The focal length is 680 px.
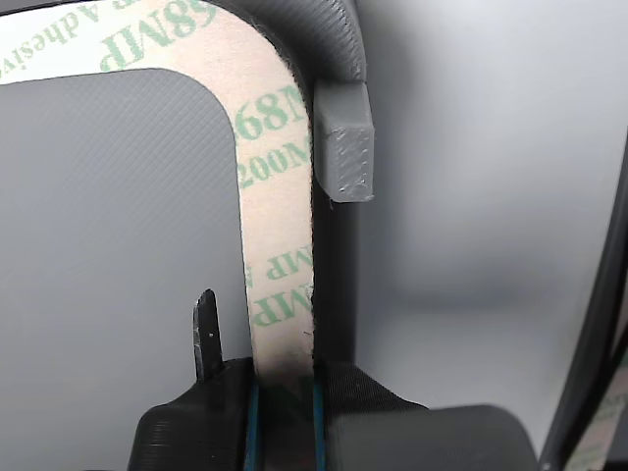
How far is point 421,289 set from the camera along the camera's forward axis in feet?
0.650

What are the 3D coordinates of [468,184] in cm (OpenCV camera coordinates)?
(3.9, -1.8, 17.9)

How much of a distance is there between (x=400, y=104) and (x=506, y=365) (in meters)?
0.099

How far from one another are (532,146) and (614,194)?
0.104 feet

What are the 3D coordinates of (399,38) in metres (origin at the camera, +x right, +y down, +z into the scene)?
(0.018, -0.052, 0.157)

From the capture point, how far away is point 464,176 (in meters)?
0.178

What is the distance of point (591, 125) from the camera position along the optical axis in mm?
169

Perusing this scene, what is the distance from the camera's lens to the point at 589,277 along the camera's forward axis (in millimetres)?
197

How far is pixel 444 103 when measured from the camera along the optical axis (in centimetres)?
16.6

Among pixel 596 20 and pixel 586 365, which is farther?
pixel 586 365

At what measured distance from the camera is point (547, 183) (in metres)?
0.179

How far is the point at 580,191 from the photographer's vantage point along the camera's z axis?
180 mm

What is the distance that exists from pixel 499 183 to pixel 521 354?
0.065 meters

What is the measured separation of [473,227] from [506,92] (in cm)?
4.1

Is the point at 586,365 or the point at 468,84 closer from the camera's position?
the point at 468,84

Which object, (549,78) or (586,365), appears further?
(586,365)

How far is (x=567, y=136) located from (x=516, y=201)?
2.4 cm

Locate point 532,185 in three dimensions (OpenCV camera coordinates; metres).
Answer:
(0.057, -0.018, 0.179)

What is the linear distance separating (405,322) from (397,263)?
0.022m

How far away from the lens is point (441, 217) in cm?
18.5

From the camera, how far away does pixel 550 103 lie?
0.543 ft
